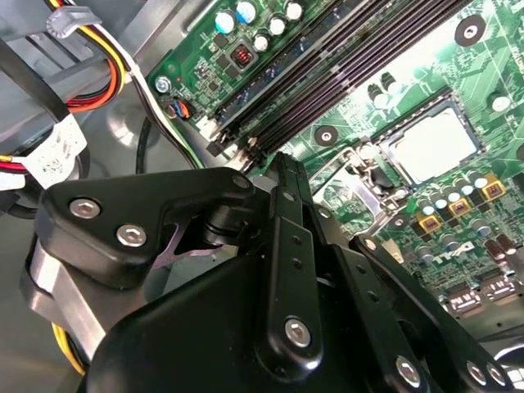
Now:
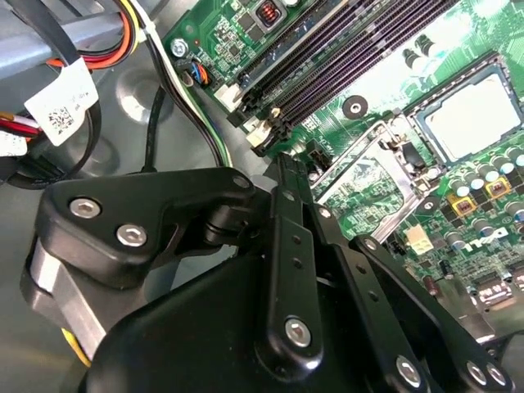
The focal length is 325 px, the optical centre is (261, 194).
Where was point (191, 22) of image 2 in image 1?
[173, 61]
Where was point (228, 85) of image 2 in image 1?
[208, 118]
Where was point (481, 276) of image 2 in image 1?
[452, 285]
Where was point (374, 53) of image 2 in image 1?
[339, 90]
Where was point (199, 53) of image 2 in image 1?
[181, 89]
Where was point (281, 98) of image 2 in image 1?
[257, 128]
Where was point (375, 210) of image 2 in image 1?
[349, 226]
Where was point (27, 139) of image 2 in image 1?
[25, 174]
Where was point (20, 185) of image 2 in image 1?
[19, 215]
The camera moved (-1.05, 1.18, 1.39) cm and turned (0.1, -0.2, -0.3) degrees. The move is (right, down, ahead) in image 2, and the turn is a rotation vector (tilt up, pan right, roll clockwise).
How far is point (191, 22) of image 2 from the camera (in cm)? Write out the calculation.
Same point in image 1: (173, 61)
Lens distortion: small
Without the rotation = (173, 61) rotated by (-0.1, 0.2, 0.3) degrees = (175, 61)
Parallax in y = 61 - 22 = 39 px
Pixels from centre = 61 - 194 = -133 px
Depth = (focal length × move down - pixels from centre × move ahead) / parallax = (325 × 1.18 - (-133) × 1.39) / 39 = (383.5 - (-184.87)) / 39 = 568.37 / 39 = 14.6 cm
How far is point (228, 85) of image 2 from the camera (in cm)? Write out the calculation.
Same point in image 1: (208, 118)
Lens distortion: small
Without the rotation = (208, 118) rotated by (-0.1, 0.2, 0.3) degrees = (210, 118)
Parallax in y = 118 - 85 = 33 px
Pixels from centre = 118 - 194 = -76 px
Depth = (focal length × move down - pixels from centre × move ahead) / parallax = (325 × 1.18 - (-76) × 1.39) / 33 = (383.5 - (-105.64)) / 33 = 489.14 / 33 = 14.8 cm
